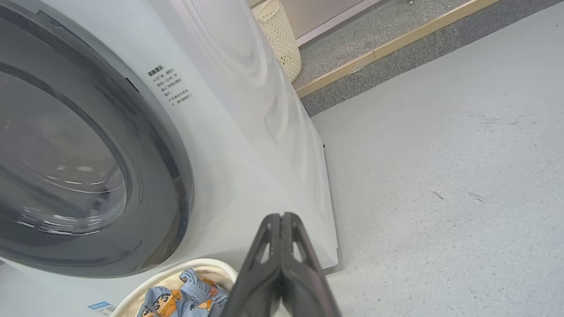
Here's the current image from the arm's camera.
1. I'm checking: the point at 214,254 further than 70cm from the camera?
no
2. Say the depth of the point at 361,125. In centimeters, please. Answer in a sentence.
Along the camera's viewing axis, the point at 361,125 is 94.0cm out.
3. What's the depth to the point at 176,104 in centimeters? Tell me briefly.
The point at 176,104 sits 37.8cm from the camera.
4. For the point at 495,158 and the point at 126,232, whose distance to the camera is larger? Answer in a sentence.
Checking the point at 495,158 against the point at 126,232, the farther from the camera turns out to be the point at 495,158.
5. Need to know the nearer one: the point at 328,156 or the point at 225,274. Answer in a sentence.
Depth-wise, of the point at 328,156 and the point at 225,274, the nearer is the point at 225,274.
